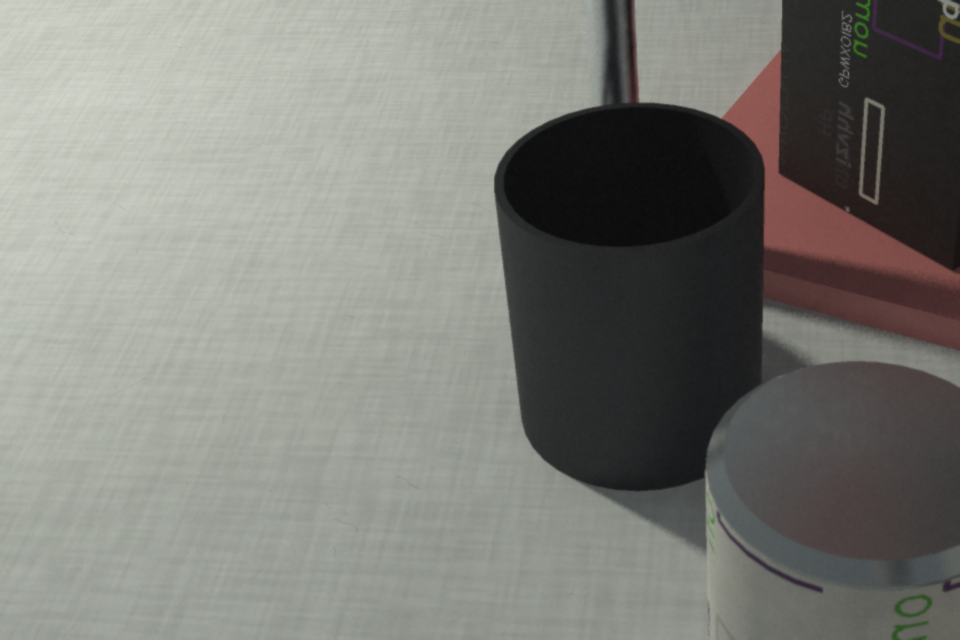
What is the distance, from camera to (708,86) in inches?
27.45

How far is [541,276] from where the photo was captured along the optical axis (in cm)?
46.0

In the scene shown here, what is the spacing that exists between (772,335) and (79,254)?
294 millimetres

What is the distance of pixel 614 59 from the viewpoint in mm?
535

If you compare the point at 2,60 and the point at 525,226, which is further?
the point at 2,60

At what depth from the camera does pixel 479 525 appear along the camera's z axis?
497 millimetres

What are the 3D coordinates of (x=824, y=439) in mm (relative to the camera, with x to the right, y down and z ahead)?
(81, 28, 355)

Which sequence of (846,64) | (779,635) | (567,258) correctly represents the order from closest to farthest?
(779,635)
(567,258)
(846,64)

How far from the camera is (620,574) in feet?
1.555

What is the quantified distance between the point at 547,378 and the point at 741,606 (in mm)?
147

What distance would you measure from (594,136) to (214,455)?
0.175 m

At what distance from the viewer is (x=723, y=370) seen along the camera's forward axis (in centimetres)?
47.9

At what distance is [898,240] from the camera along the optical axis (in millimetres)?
569

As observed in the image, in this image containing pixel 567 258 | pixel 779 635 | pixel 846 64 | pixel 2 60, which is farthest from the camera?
pixel 2 60

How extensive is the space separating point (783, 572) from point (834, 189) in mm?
283

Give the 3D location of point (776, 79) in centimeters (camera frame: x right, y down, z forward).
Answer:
(13.1, -10.7, 67.0)

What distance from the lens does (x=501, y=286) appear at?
1.955 ft

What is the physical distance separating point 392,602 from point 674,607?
8.8 centimetres

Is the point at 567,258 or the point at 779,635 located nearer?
the point at 779,635

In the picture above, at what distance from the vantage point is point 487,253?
2.014 ft

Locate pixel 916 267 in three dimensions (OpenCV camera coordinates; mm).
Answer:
(161, -19, 556)

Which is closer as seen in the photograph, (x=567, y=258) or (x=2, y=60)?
(x=567, y=258)

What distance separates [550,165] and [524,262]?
0.056m
